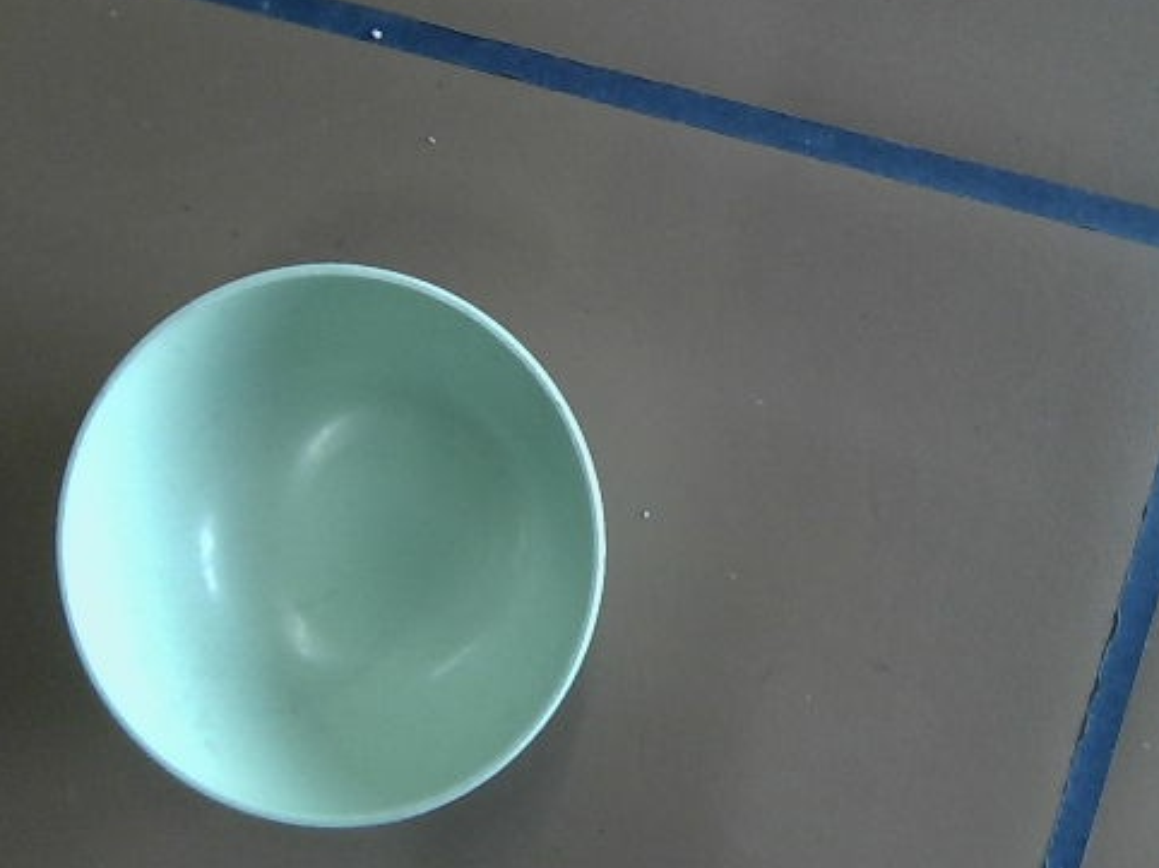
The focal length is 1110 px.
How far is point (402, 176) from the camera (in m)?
0.32
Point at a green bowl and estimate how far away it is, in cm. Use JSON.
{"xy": [330, 534], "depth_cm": 30.8}
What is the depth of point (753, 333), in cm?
31.3
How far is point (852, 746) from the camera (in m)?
0.31
